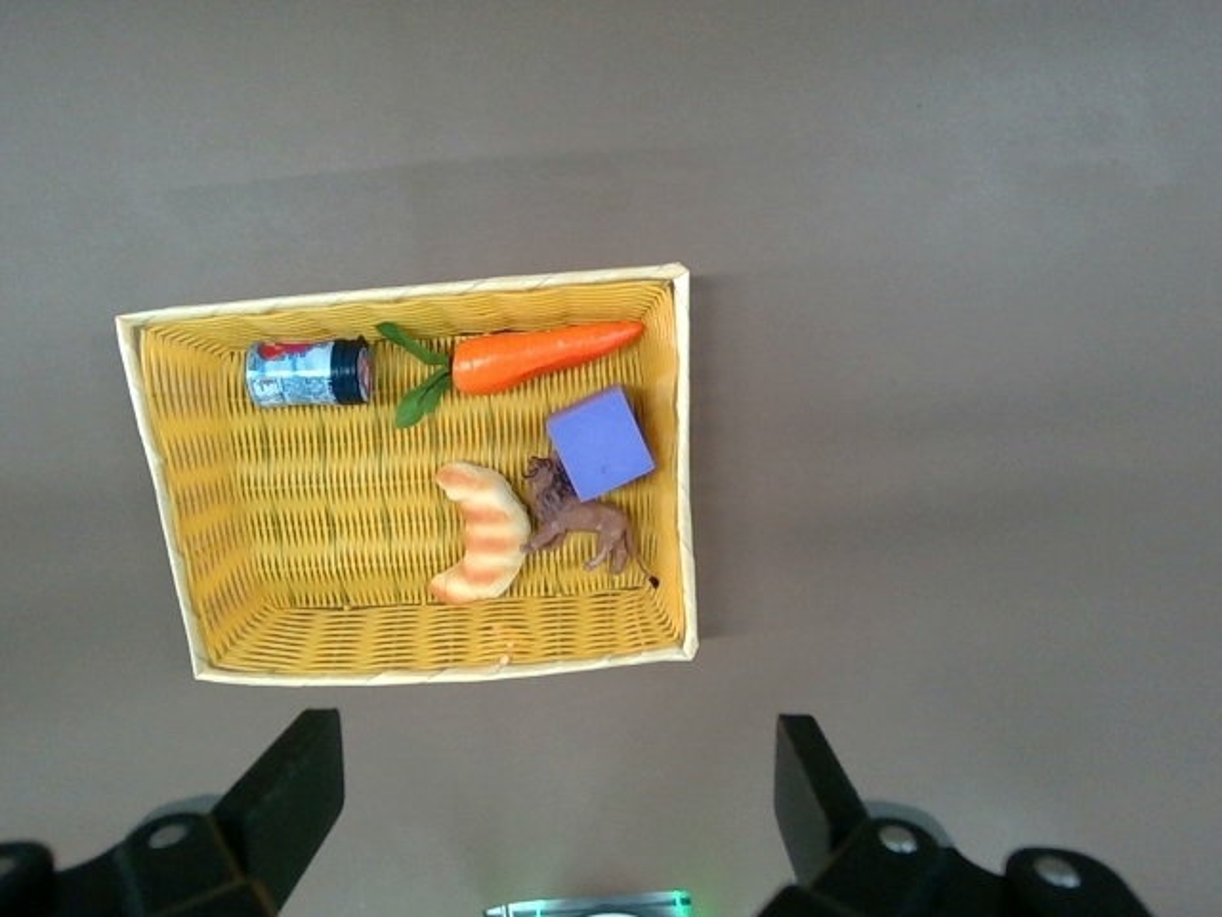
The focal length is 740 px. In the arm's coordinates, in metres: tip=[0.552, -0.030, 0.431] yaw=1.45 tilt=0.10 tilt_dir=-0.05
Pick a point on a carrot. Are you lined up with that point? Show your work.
Carrot: at (489, 363)
Going straight down, the gripper lands at: (591, 434)
Offset right in the picture ≈ -0.072 m
Offset up in the picture ≈ 0.049 m
Picture right, in the arm's axes = (cos(yaw), sin(yaw)) = (cos(1.45), sin(1.45)) = (0.121, 0.993)
Picture up, in the arm's axes = (-sin(yaw), cos(yaw)) = (-0.993, 0.121)
Move = offset right × picture right + offset up × picture up = -0.072 × (0.121, 0.993) + 0.049 × (-0.993, 0.121) = (-0.057, -0.066) m
Goal = tip + move = (0.552, -0.030) + (-0.057, -0.066) = (0.495, -0.096) m
Length of the move = √((-0.057)² + (-0.066)²) = 0.087 m
Lined up (within 0.02 m)? 0.087 ≥ 0.02, so no
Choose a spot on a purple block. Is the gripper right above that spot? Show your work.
Purple block: at (596, 434)
Going straight down, the gripper lands at: (591, 434)
Offset right in the picture ≈ 0.004 m
Offset up in the picture ≈ 0.000 m
Picture right, in the arm's axes = (cos(yaw), sin(yaw)) = (cos(1.45), sin(1.45)) = (0.121, 0.993)
Picture up, in the arm's axes = (-sin(yaw), cos(yaw)) = (-0.993, 0.121)
Move = offset right × picture right + offset up × picture up = 0.004 × (0.121, 0.993) + 0.000 × (-0.993, 0.121) = (0.000, 0.004) m
Goal = tip + move = (0.552, -0.030) + (0.000, 0.004) = (0.552, -0.026) m
Length of the move = √(0.000² + 0.004²) = 0.004 m
Lined up (within 0.02 m)? 0.004 < 0.02, so yes
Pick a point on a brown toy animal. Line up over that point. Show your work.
Brown toy animal: at (562, 514)
Going straight down, the gripper lands at: (591, 434)
Offset right in the picture ≈ -0.023 m
Offset up in the picture ≈ -0.066 m
Picture right, in the arm's axes = (cos(yaw), sin(yaw)) = (cos(1.45), sin(1.45)) = (0.121, 0.993)
Picture up, in the arm's axes = (-sin(yaw), cos(yaw)) = (-0.993, 0.121)
Move = offset right × picture right + offset up × picture up = -0.023 × (0.121, 0.993) + (-0.066) × (-0.993, 0.121) = (0.063, -0.031) m
Goal = tip + move = (0.552, -0.030) + (0.063, -0.031) = (0.615, -0.061) m
Length of the move = √(0.063² + (-0.031)²) = 0.070 m
Lined up before moving (within 0.02 m)? 0.070 ≥ 0.02, so no
